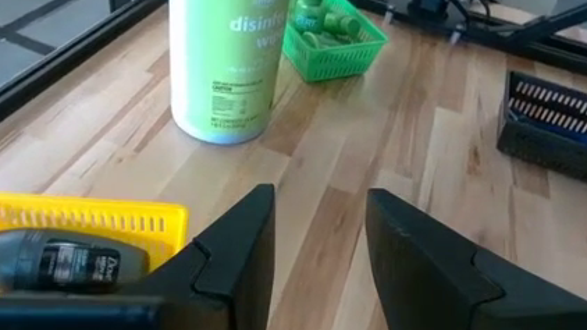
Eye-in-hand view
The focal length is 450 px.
the surface at <558, 93> camera depth	54.7 cm
estimated 3D distance, the surface at <67, 290> to the surface at <502, 80>	59.9 cm
distance from camera to the surface at <67, 290>	30.6 cm
farthest of the surface at <253, 202> and the surface at <235, 31>	the surface at <235, 31>
depth to the surface at <84, 43>	51.9 cm
